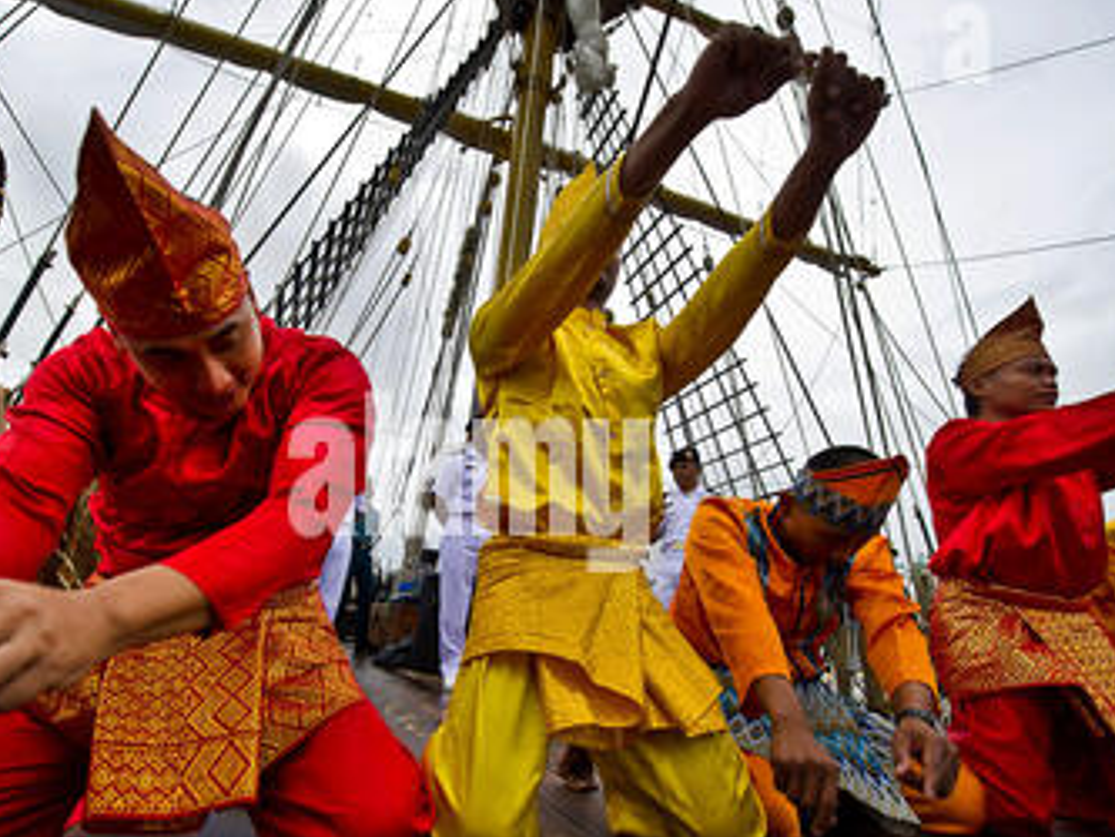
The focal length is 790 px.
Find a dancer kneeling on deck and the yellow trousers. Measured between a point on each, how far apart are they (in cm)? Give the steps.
Dancer kneeling on deck: at (607, 497), depth ≈ 139.1 cm
Yellow trousers: at (517, 765), depth ≈ 123.3 cm
Gap across the image ≈ 45.5 cm
Depth gap = 139.1 − 123.3 = 15.8 cm
Straight-line distance = √(gap across the image² + depth gap²) = √(45.5² + 15.8²) = 48.2 cm
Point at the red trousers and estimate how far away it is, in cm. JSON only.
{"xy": [41, 788], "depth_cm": 107.4}
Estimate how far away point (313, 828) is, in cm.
106.5
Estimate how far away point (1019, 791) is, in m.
1.580
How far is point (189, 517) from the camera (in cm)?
116.3
